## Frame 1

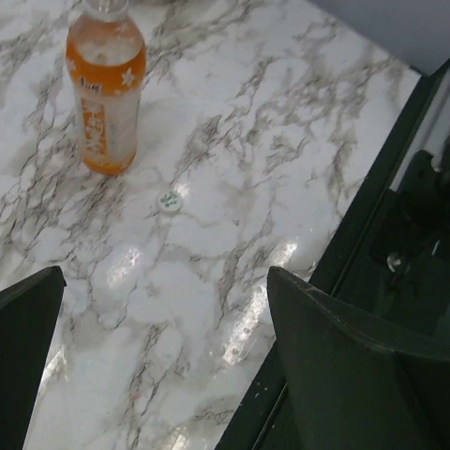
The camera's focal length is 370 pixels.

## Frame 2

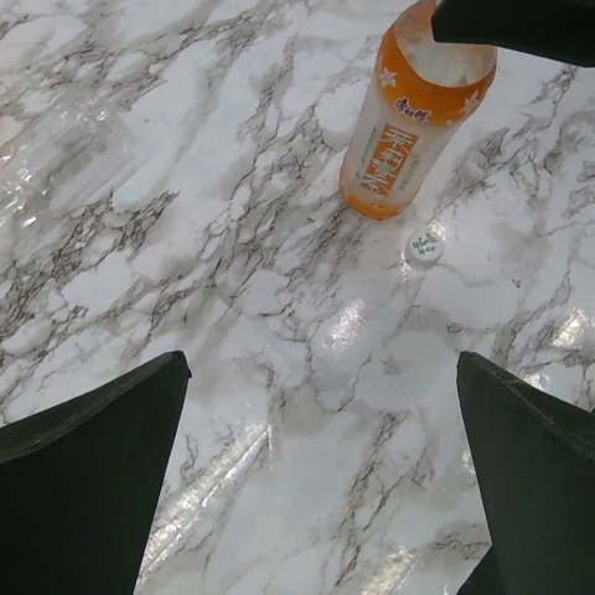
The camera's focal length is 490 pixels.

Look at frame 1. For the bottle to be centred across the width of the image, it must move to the right.
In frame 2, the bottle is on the right.
